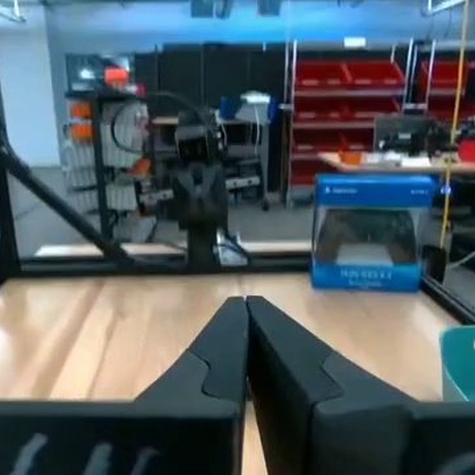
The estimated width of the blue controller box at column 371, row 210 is 15.8 cm.
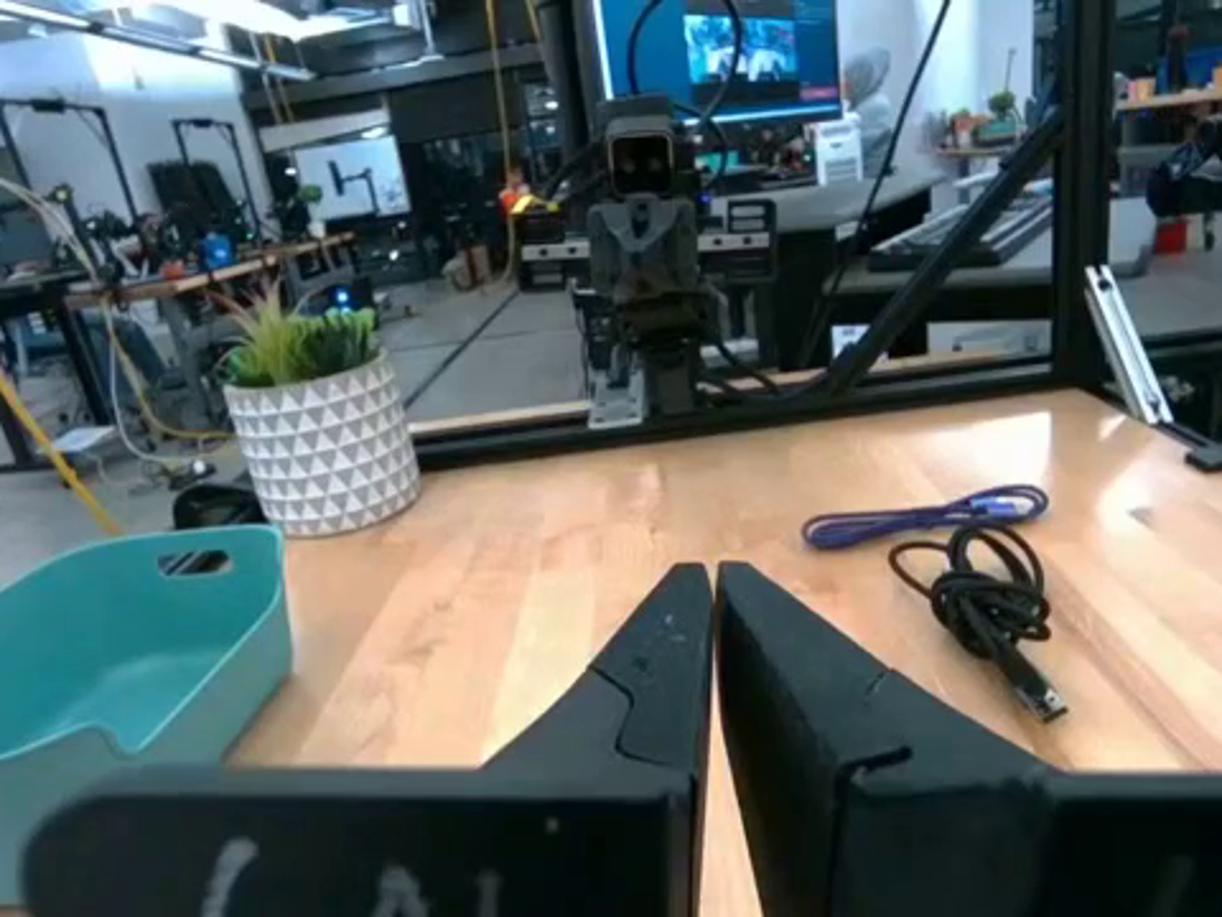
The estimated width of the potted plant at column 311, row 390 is 12.4 cm.
